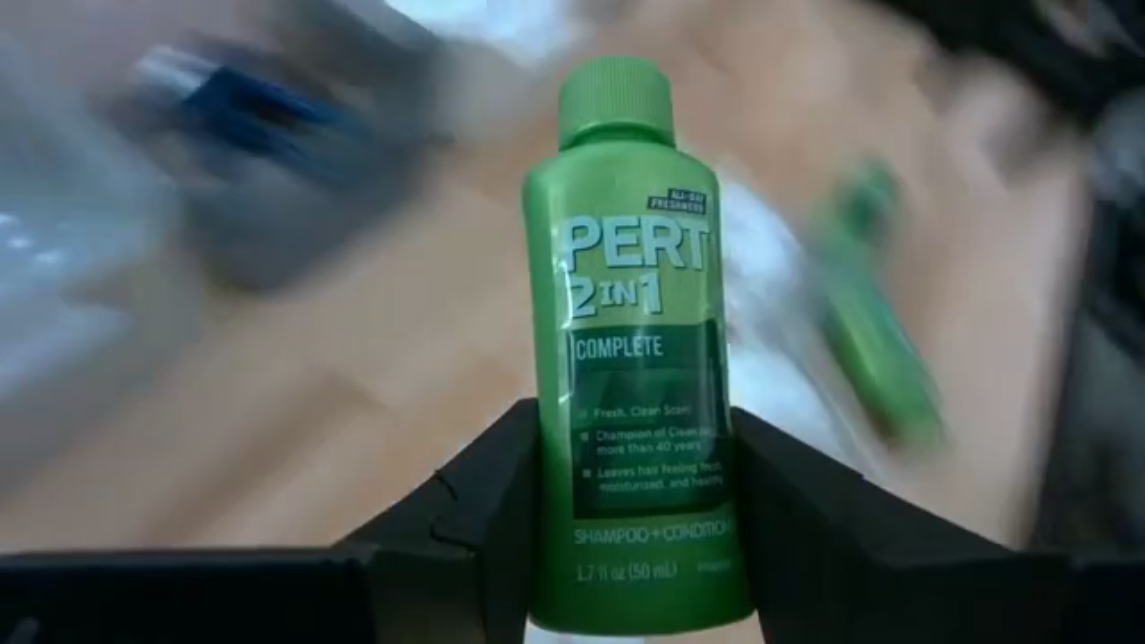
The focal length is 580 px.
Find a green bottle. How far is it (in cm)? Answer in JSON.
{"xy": [625, 340], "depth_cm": 8.6}
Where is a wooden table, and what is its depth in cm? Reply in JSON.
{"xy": [358, 358], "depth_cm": 27.2}
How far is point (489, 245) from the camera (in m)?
0.319
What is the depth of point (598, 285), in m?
0.088
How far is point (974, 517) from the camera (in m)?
0.285
